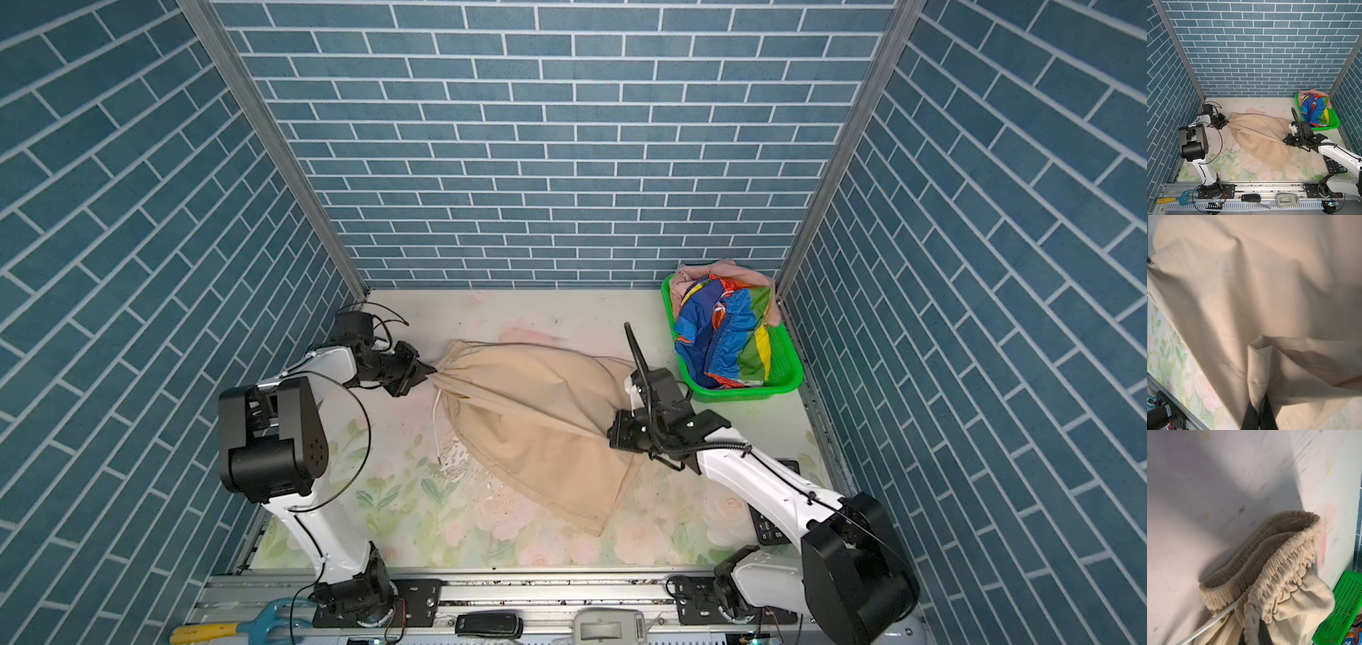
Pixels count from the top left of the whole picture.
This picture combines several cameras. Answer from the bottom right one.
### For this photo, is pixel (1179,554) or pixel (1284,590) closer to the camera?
pixel (1179,554)

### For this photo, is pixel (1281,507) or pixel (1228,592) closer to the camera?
pixel (1228,592)

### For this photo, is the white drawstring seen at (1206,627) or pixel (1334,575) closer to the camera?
white drawstring seen at (1206,627)

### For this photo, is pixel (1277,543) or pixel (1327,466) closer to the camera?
pixel (1277,543)

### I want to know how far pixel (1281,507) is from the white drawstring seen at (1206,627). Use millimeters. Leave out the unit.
138

